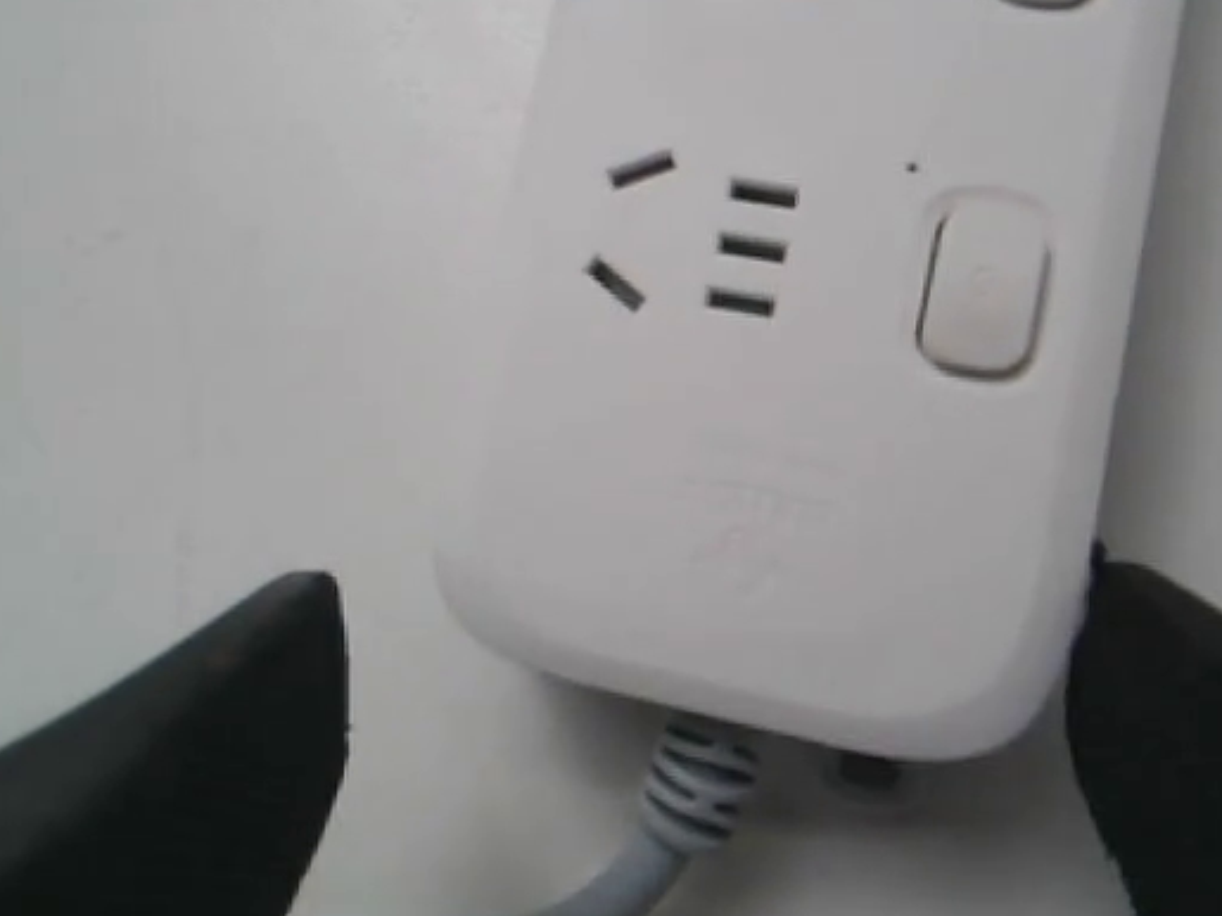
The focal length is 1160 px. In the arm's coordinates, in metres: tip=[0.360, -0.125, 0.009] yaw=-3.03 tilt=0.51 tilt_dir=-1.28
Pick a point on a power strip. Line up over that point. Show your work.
Power strip: at (829, 207)
Where the gripper would land: (716, 697)
Offset right in the image ≈ 0.012 m
Offset up in the image ≈ 0.049 m
Image right, in the arm's axes = (cos(yaw), sin(yaw)) = (cos(-3.03), sin(-3.03)) = (-0.994, -0.111)
Image up, in the arm's axes = (-sin(yaw), cos(yaw)) = (0.111, -0.994)
Move = offset right · image right + offset up · image up = 0.012 · (-0.994, -0.111) + 0.049 · (0.111, -0.994) = (-0.006, -0.050) m
Target = tip + move = (0.360, -0.125) + (-0.006, -0.050) = (0.354, -0.175) m
Length of the move = √((-0.006)² + (-0.050)²) = 0.050 m
Lined up already (within 0.02 m)? 0.050 ≥ 0.02, so no
